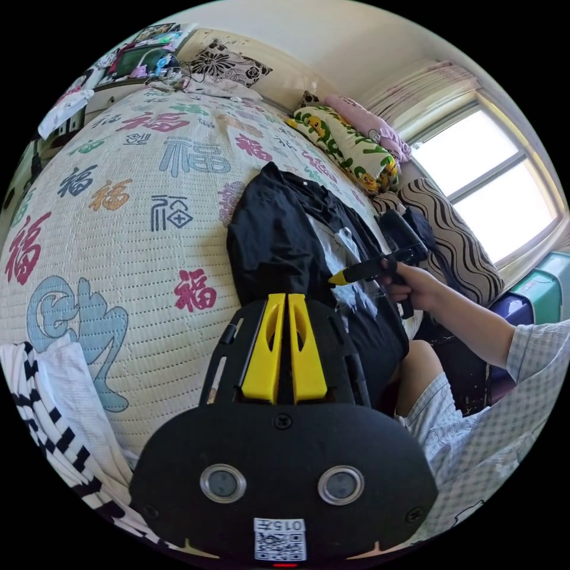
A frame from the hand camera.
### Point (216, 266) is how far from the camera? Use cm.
About 22.3 centimetres

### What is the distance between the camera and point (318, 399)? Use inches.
About 2.3 inches

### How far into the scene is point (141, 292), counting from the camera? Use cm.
About 15.0 centimetres

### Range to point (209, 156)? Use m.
About 0.296 metres

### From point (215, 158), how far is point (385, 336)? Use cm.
About 65.9 centimetres

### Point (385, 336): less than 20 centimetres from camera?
No

